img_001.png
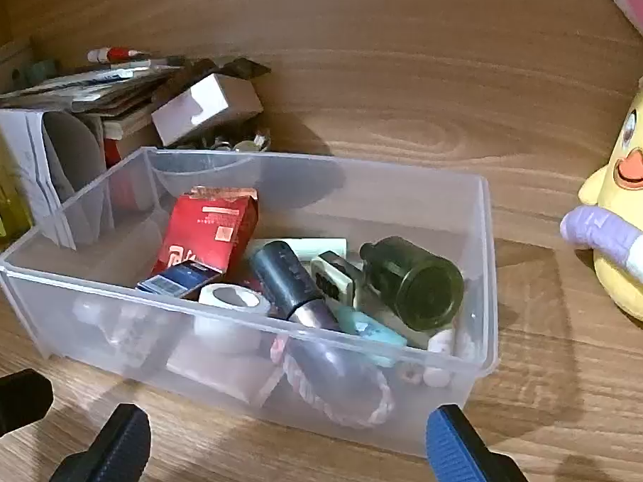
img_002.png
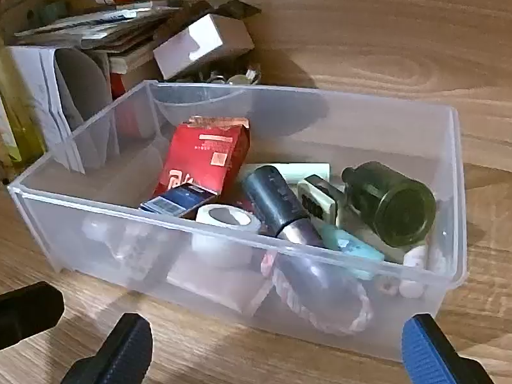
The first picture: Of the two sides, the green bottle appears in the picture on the right.
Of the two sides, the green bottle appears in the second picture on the right.
